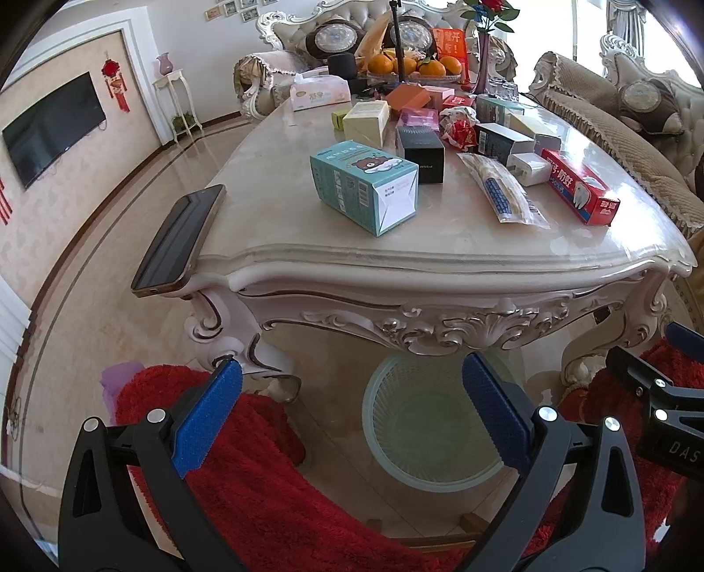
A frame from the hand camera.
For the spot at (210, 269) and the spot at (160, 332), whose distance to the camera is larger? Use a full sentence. Looking at the spot at (210, 269) and the spot at (160, 332), the one further back is the spot at (160, 332).
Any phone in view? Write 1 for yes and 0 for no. 1
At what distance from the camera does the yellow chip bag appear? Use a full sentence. No yellow chip bag in view, so I can't say.
